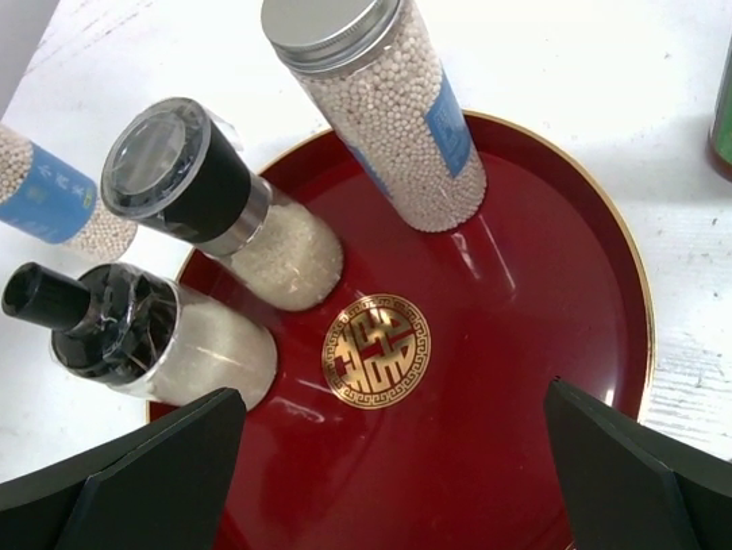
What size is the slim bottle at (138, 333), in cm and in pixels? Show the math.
Actual size ≈ 14.5 cm
Edge pixels: (7, 284), (271, 383)
Apparent size = sqrt((271 - 7)^2 + (383 - 284)^2) = 282 px
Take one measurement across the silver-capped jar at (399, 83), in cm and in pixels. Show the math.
Actual size ≈ 5.5 cm
Edge pixels: (336, 132), (436, 56)
Apparent size = sqrt((436 - 336)^2 + (132 - 56)^2) = 126 px
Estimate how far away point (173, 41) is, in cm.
49.8
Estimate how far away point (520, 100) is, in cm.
33.6
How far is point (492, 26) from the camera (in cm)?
36.3
